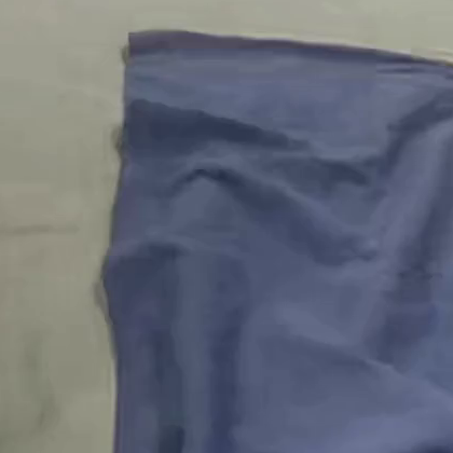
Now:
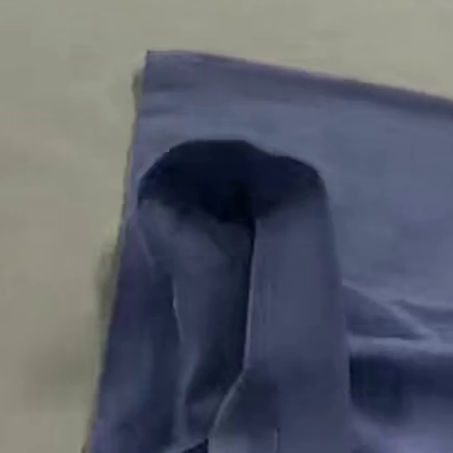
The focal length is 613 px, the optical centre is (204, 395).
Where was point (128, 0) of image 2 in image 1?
[115, 7]
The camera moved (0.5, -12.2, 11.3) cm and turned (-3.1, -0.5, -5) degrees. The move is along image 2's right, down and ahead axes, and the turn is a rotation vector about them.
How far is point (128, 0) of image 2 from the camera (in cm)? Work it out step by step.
Match in image 1: (115, 7)
Lens distortion: too large to triangulate
Depth by eye: about 36.5 cm
